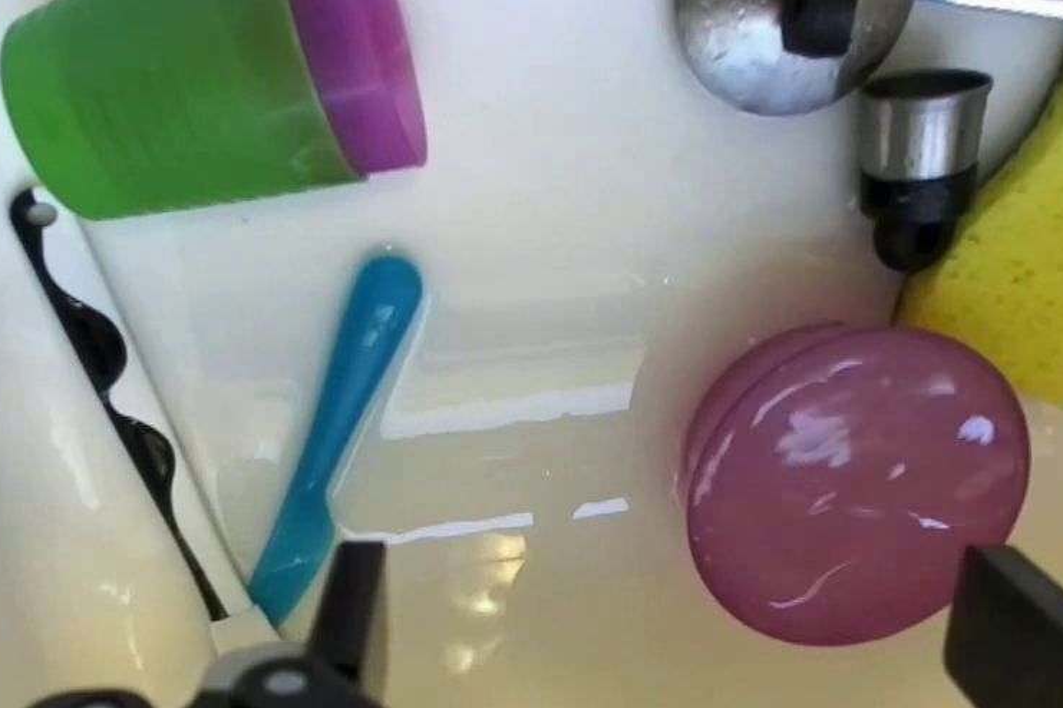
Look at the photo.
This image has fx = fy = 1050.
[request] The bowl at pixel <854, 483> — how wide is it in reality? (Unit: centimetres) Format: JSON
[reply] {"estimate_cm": 12.1}
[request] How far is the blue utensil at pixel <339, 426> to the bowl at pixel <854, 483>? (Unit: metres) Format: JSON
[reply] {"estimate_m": 0.178}
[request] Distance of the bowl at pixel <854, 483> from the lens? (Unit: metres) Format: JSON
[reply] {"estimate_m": 0.354}
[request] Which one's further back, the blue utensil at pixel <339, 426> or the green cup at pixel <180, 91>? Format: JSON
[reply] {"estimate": "blue utensil"}
